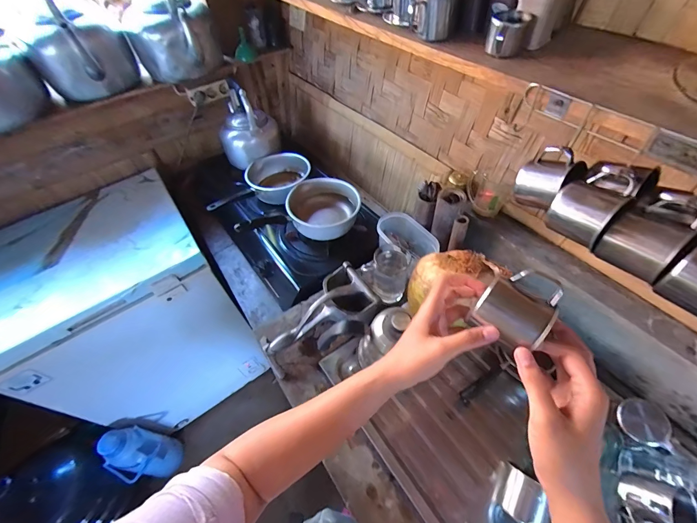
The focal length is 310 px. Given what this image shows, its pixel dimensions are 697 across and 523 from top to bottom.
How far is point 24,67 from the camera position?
849 mm

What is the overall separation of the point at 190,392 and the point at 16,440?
1.666ft

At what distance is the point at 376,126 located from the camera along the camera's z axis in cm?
93.9

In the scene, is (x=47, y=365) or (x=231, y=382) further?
(x=231, y=382)

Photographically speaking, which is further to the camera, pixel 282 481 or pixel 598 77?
pixel 598 77

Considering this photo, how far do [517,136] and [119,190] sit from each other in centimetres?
125.7

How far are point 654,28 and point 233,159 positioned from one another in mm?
1023

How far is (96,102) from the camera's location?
0.93 m

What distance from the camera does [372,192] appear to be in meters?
1.08

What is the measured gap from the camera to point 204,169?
1154 millimetres

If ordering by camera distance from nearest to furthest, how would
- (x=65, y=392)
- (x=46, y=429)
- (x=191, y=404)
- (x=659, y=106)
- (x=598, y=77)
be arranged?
(x=659, y=106)
(x=598, y=77)
(x=65, y=392)
(x=46, y=429)
(x=191, y=404)

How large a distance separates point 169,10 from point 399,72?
0.66m

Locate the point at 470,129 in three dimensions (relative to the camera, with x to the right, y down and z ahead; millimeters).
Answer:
(276, -297, 703)

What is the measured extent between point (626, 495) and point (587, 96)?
53.5 cm

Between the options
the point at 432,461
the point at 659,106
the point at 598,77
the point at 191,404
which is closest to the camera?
the point at 659,106

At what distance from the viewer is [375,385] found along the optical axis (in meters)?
0.32

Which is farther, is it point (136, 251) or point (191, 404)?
point (191, 404)

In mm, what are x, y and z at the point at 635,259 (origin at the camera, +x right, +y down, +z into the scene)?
(304, -3, 330)

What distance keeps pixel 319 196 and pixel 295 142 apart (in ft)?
2.03

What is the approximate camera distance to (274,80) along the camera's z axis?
49.18 inches

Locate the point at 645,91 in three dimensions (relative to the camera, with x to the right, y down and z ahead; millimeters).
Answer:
(338, -194, 354)

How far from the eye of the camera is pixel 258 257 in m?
0.87

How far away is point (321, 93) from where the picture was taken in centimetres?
111.6
